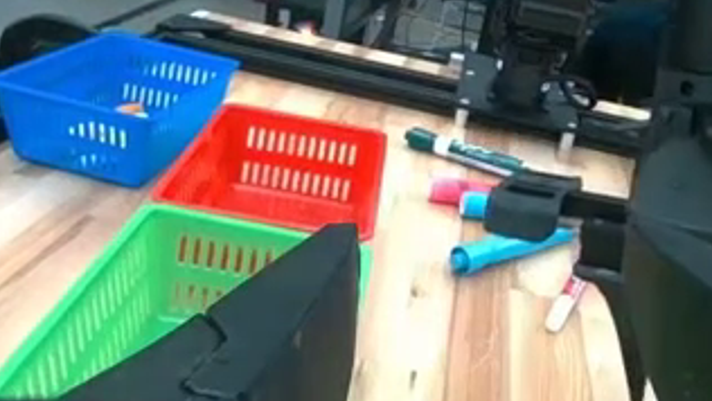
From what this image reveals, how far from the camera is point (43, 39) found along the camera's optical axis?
644 mm

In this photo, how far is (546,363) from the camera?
15.77 inches

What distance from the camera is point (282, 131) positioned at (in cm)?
51.1

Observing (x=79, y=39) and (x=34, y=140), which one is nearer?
(x=34, y=140)

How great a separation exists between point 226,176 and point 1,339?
0.619 ft

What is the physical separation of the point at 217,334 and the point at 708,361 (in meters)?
0.054

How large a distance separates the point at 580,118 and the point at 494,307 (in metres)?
0.347

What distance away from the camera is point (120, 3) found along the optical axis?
150.04 inches

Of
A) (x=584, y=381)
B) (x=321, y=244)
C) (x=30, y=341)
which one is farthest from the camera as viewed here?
(x=584, y=381)

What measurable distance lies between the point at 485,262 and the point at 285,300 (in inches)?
15.92

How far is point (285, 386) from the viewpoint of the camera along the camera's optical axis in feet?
0.235

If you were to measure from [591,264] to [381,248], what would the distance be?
0.195 meters

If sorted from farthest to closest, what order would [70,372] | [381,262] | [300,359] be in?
[381,262]
[70,372]
[300,359]

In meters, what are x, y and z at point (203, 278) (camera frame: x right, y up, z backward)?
(-0.074, -0.037, -0.374)

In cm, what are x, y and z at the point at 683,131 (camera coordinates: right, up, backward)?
(12.4, 2.5, -26.3)

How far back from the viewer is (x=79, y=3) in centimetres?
377.3

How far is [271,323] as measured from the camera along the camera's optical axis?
75 mm

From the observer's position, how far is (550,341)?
0.418m

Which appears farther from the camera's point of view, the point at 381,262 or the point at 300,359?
the point at 381,262

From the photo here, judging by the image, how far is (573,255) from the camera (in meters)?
0.510

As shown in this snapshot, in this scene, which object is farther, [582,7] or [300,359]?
[582,7]

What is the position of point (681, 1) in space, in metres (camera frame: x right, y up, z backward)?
(0.128, 0.078, -0.270)

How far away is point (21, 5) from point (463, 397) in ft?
12.390
